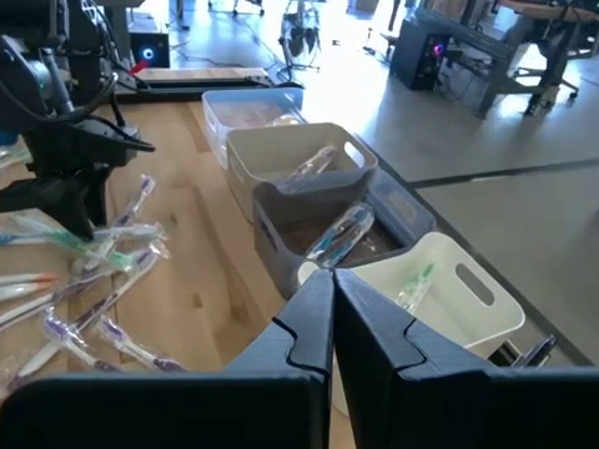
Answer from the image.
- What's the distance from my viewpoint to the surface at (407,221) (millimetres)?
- 526 mm.
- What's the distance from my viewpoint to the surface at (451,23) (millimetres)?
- 3322 mm.
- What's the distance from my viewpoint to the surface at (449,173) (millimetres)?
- 2408 mm.
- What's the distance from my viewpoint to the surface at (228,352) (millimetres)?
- 404 mm.
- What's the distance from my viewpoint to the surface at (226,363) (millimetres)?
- 394 mm.
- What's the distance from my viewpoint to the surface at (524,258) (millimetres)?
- 1887 mm.
